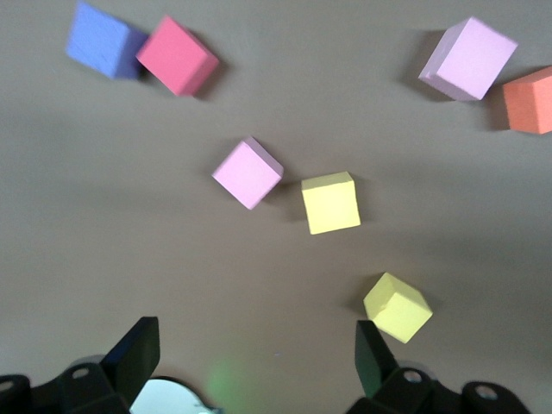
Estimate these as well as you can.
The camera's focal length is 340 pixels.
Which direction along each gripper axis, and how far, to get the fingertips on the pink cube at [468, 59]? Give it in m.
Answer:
The hand-frame displacement from the fingertips to the pink cube at [468, 59] is 0.214 m right, 0.206 m up and 0.210 m forward.
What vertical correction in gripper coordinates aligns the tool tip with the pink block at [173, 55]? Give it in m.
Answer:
The TCP, moving up or down in the gripper frame to center on the pink block at [173, 55], needs to go 0.218 m up.
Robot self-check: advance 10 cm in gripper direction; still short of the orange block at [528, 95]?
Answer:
yes
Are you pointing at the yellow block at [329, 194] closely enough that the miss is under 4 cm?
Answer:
no
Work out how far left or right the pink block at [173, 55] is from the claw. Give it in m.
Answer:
Approximately 0.109 m left.
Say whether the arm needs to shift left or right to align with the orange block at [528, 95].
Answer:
It's right for the orange block at [528, 95].
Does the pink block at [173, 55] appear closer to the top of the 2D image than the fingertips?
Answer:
Yes.
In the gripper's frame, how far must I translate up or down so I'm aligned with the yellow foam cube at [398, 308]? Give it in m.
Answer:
In the gripper's frame, the vertical correction needed to align with the yellow foam cube at [398, 308] is 0.096 m down.
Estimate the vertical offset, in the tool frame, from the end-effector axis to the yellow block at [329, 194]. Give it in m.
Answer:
For the arm to point straight at the yellow block at [329, 194], its up/down shift in the gripper frame is 0.060 m up.
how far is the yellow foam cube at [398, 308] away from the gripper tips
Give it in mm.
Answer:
It measures 345 mm.
